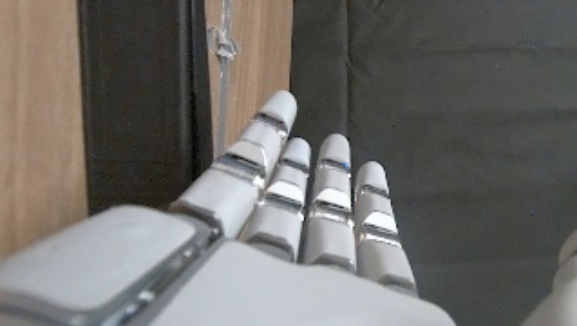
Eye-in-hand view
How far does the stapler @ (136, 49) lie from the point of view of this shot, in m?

0.174

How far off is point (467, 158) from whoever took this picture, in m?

0.550

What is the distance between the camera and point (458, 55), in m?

0.555

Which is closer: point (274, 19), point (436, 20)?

point (274, 19)

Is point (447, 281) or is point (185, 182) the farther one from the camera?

point (447, 281)

